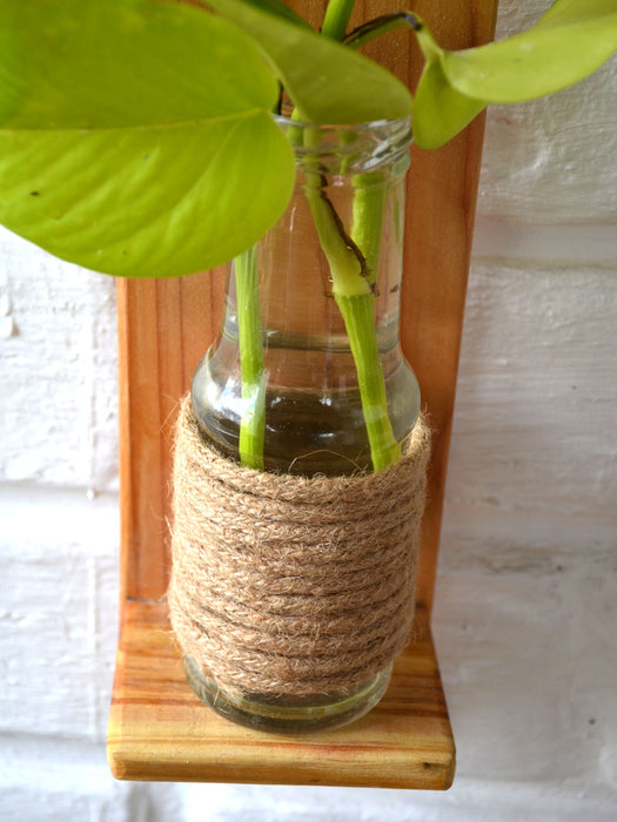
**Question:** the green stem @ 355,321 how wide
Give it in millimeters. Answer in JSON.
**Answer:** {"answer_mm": 8}

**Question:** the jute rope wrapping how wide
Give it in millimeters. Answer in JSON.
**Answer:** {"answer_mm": 67}

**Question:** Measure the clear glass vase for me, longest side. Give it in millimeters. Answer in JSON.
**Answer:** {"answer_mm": 163}

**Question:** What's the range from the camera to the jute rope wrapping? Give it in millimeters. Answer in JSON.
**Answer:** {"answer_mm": 371}

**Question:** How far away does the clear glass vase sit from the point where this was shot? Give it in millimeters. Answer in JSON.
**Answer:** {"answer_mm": 372}

